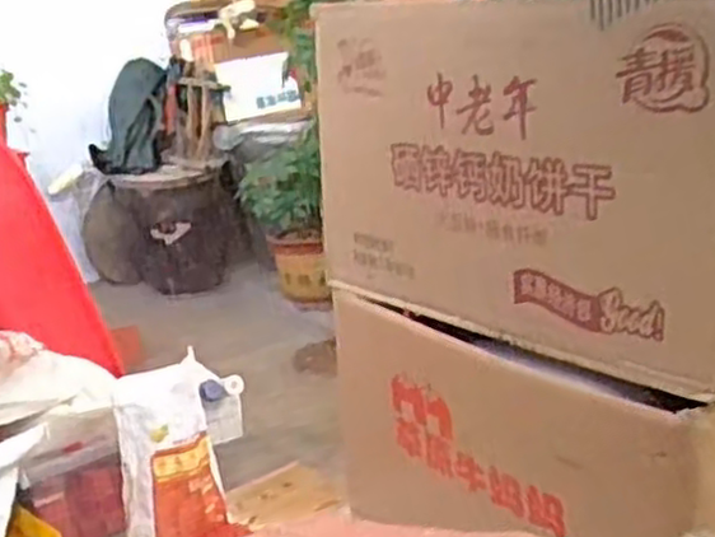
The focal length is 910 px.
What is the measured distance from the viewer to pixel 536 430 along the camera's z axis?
2.712 ft

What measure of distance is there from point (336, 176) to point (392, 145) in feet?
0.349

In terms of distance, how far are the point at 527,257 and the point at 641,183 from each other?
14.1 centimetres

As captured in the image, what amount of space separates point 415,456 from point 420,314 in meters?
0.166

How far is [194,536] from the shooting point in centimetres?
226.0

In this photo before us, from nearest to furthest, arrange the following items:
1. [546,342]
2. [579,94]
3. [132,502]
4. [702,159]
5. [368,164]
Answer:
[702,159] → [579,94] → [546,342] → [368,164] → [132,502]

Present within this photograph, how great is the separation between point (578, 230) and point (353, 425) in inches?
17.89

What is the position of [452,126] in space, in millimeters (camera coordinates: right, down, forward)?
(90, -133, 862)

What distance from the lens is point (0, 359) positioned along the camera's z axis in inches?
88.84

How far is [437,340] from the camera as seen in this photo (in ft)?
3.048

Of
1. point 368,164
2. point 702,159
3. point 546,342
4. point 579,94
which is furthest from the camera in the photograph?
point 368,164

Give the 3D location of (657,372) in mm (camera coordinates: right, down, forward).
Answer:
(249, 86, 740)

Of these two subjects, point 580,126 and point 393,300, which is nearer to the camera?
point 580,126

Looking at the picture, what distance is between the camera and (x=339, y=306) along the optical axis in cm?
107.0

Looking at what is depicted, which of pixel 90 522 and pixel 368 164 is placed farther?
pixel 90 522

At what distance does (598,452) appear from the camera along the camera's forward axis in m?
0.777

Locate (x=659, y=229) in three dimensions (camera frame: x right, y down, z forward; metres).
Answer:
(0.239, -0.031, 0.710)

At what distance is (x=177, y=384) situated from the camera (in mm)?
2285

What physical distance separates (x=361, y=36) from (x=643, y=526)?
550 millimetres

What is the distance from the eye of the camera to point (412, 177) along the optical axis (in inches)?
36.13

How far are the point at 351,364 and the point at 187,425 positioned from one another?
1297 mm

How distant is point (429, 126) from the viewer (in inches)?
34.88

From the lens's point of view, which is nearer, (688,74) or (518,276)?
(688,74)
